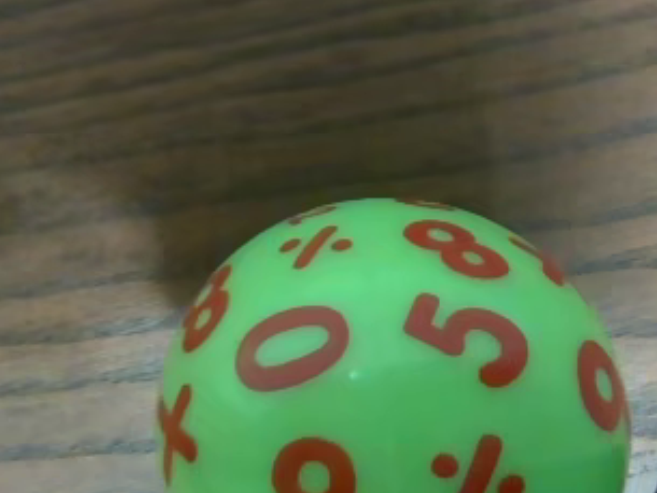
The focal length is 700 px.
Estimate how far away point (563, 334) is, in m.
0.080
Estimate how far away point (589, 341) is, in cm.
8.3
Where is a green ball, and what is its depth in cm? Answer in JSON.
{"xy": [395, 425], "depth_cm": 7.2}
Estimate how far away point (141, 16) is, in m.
0.127
